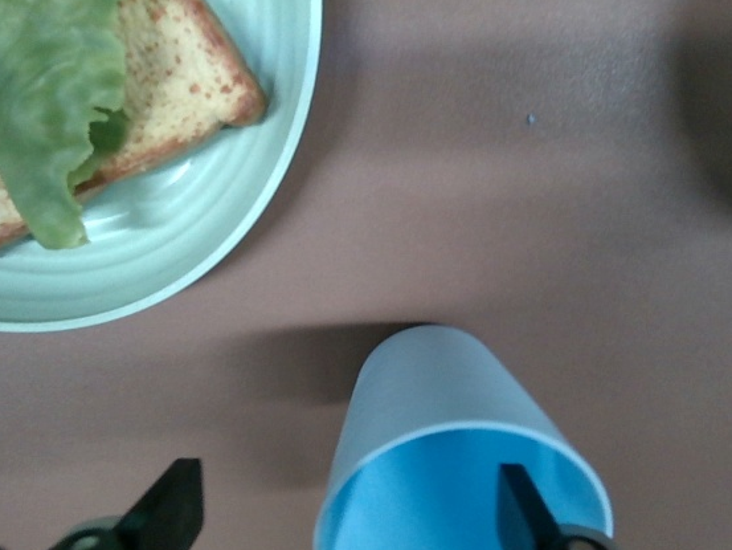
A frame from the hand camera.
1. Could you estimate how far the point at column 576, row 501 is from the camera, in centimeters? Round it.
About 14 centimeters.
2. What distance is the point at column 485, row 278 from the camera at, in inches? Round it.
About 8 inches.
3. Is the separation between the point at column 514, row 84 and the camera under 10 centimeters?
No.
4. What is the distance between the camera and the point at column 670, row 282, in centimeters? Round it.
About 20 centimeters.
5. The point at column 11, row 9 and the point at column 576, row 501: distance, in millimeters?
About 193 millimeters.
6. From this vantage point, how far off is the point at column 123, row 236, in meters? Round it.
About 0.18 meters.
